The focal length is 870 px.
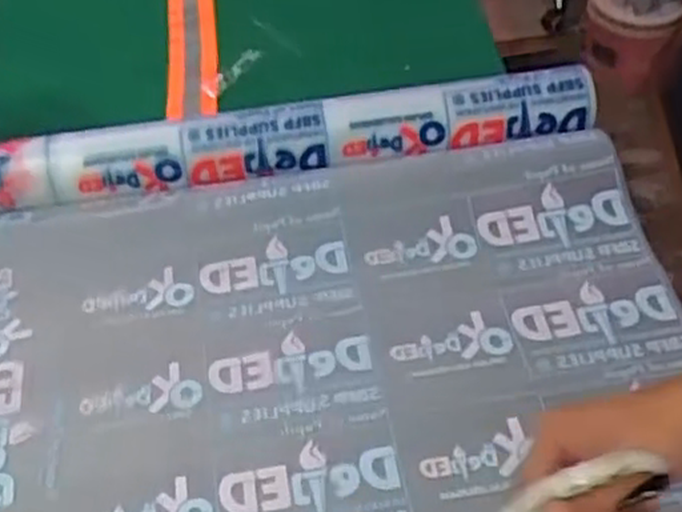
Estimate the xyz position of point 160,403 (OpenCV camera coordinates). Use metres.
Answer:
(-0.138, 0.112, 0.657)

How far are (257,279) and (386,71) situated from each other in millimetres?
689

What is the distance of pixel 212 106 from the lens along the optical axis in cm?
87.6

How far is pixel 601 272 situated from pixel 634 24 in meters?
1.408

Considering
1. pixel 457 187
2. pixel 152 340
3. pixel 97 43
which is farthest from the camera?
pixel 97 43

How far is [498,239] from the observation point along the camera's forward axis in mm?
751

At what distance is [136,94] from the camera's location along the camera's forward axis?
136.3cm

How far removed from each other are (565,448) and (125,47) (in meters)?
1.019

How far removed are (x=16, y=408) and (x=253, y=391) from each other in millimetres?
183

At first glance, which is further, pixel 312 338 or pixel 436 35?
pixel 436 35

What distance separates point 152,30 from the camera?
124.9 cm

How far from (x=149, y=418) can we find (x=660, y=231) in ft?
4.777

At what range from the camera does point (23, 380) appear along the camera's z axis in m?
0.669

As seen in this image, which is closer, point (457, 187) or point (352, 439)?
point (352, 439)

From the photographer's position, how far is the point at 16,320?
28.11 inches

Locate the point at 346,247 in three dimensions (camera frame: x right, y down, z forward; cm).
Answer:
(0.5, -0.7, 74.5)

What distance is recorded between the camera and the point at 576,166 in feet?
2.522

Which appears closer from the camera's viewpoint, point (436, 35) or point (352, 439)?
point (352, 439)

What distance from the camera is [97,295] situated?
739 millimetres

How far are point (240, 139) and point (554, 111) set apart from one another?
0.289 m

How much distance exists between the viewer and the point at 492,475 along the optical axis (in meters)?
0.610

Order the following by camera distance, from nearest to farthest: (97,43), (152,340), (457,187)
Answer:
(152,340), (457,187), (97,43)

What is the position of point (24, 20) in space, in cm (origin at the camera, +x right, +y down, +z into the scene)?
(-45.6, -33.9, 123.3)
